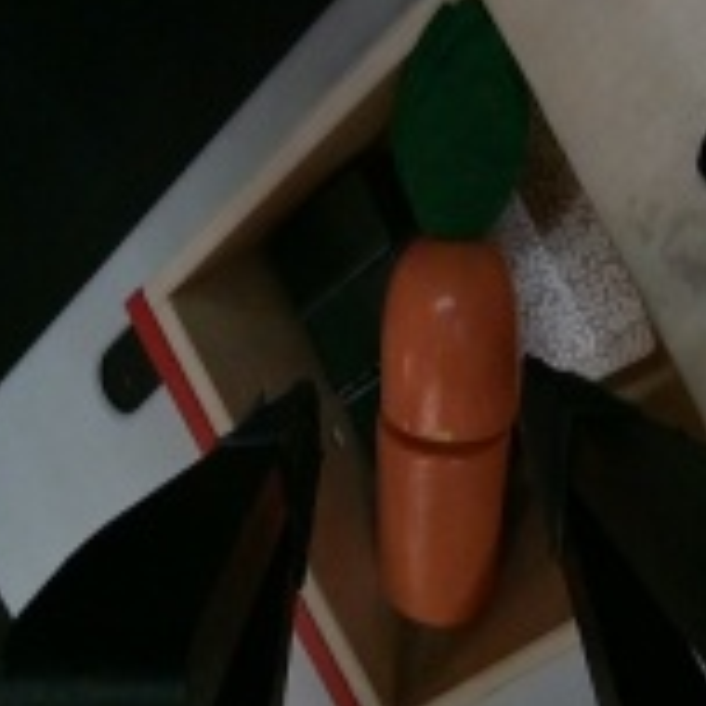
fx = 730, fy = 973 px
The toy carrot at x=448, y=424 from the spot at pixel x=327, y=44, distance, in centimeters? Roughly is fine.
Around 12 cm

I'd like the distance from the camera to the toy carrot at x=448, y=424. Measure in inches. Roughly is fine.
Around 8 in

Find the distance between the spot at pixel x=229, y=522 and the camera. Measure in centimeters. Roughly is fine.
Around 9 cm

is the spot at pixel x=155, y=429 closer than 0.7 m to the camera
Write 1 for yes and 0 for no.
1

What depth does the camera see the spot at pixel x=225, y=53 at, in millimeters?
Around 266 mm

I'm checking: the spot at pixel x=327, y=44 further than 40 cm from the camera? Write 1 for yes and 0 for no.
0

